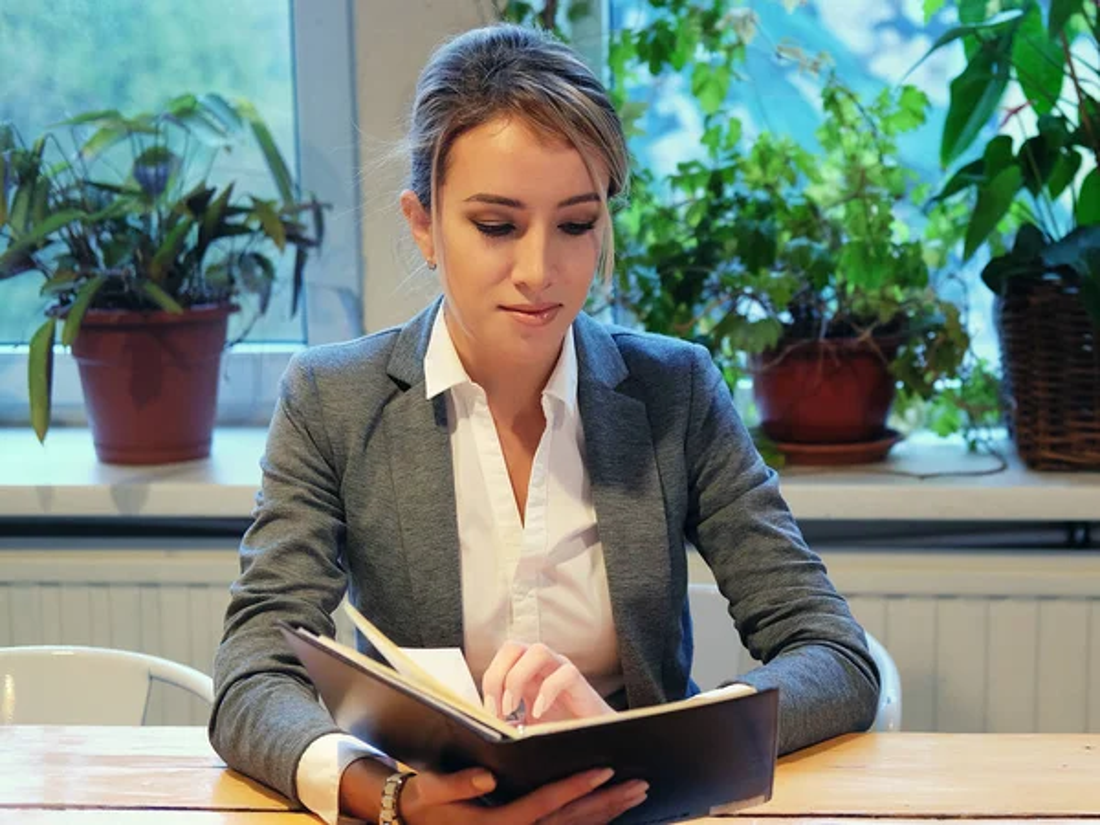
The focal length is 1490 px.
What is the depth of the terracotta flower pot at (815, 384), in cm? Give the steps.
Edges: (753, 391), (895, 391)
Actual size ≈ 22.3 cm
Size in pixels = 895 - 753 = 142 px
Depth = focal length * actual size / size in pixels = 1490 * 22.3 / 142 = 234.0 cm
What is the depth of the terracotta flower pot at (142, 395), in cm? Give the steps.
Edges: (151, 311), (151, 465)
Actual size ≈ 24.5 cm
Size in pixels = 465 - 311 = 154 px
Depth = focal length * actual size / size in pixels = 1490 * 24.5 / 154 = 237.0 cm
